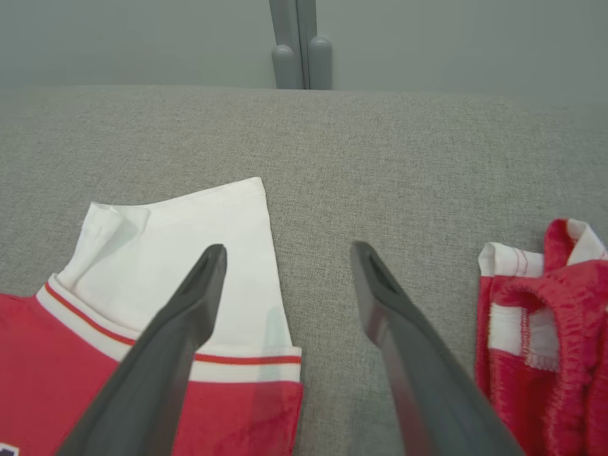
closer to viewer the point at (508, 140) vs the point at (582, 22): the point at (508, 140)
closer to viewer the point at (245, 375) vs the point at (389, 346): the point at (389, 346)
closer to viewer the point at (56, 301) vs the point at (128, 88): the point at (56, 301)
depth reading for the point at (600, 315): 5.3 inches
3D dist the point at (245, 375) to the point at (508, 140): 9.2 inches
